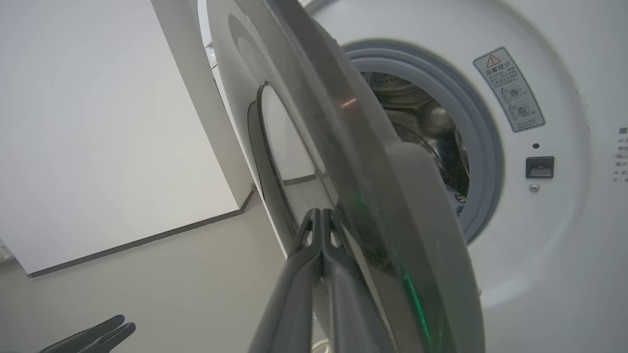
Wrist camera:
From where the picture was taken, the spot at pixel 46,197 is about 131.1 cm away.
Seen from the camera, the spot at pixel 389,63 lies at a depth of 25.2 cm.
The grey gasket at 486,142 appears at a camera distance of 22.9 cm.
